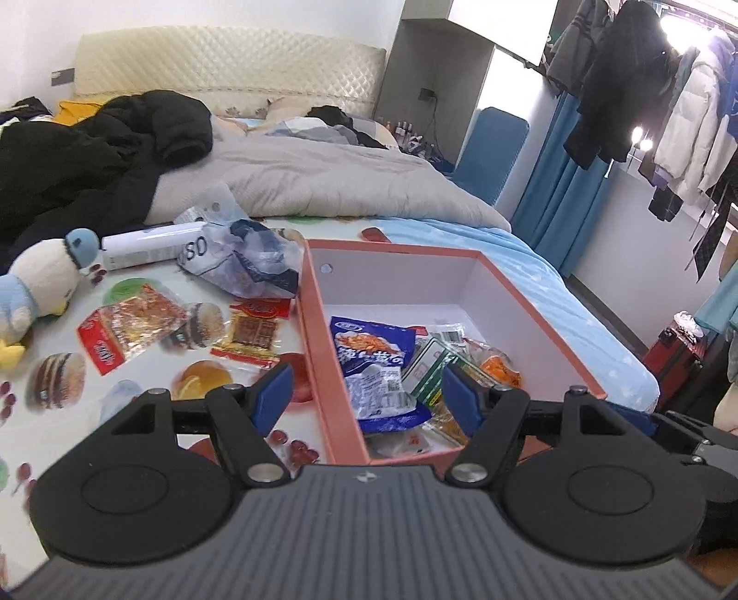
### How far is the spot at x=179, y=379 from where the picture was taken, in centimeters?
36.8 centimeters

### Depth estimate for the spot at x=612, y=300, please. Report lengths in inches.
74.8 inches

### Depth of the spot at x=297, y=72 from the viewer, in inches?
63.3 inches

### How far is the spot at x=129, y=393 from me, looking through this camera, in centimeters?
32.6 centimeters

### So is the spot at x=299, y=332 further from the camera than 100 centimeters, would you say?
Nope

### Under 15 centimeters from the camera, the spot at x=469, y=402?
Yep

